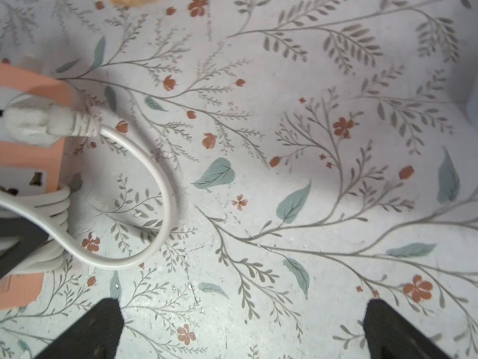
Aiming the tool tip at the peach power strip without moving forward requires 16.2 cm to the left and 0.6 cm up.
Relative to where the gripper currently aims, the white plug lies 14.5 cm to the left and 3.5 cm up.
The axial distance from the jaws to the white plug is 11.0 cm.
